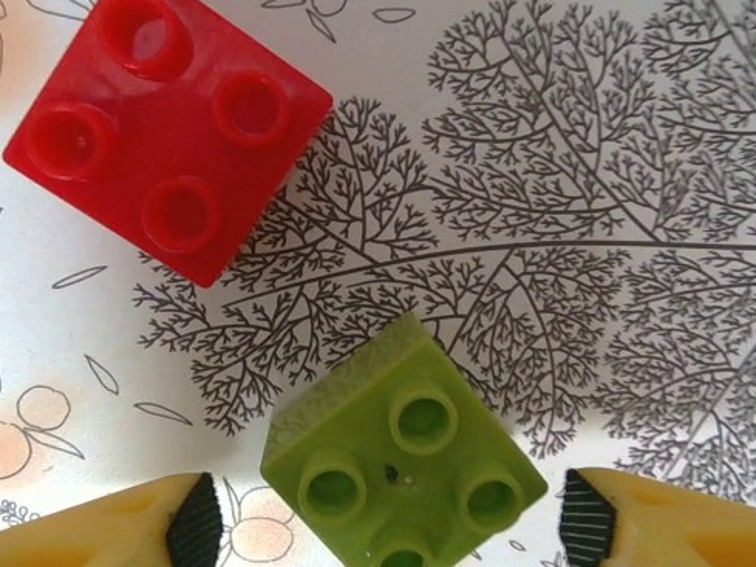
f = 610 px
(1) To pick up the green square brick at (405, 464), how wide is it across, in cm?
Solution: 3.2
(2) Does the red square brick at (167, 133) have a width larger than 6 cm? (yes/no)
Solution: No
